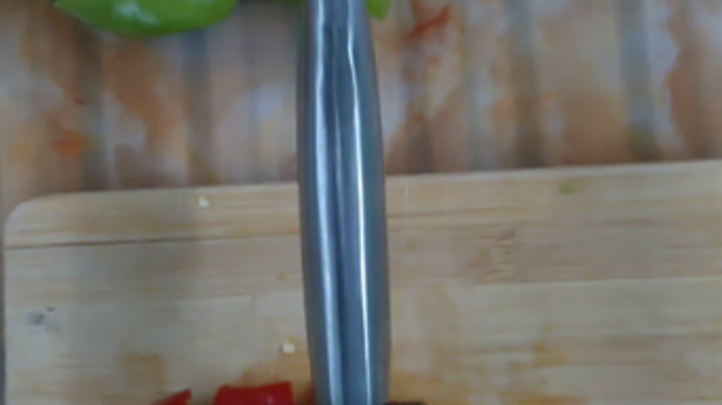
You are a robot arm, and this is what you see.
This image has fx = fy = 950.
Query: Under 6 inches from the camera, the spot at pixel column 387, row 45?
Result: nope
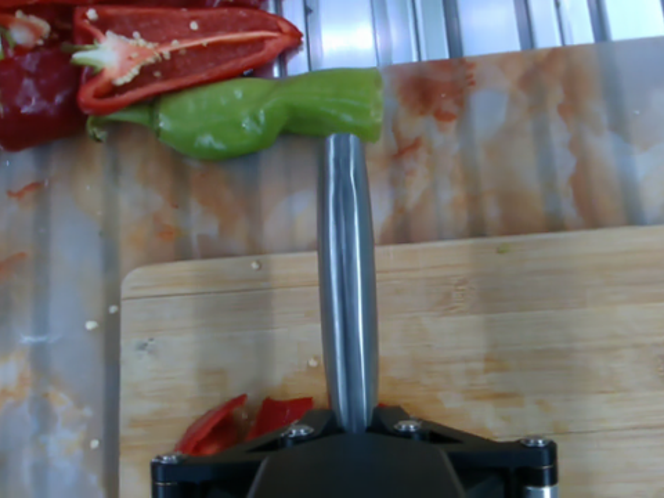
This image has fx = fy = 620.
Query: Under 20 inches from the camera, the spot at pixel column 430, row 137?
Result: yep
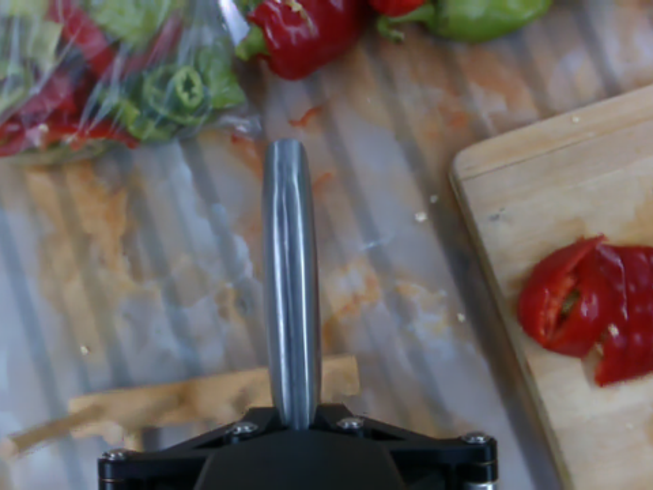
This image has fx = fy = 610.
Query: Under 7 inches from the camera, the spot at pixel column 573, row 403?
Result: nope
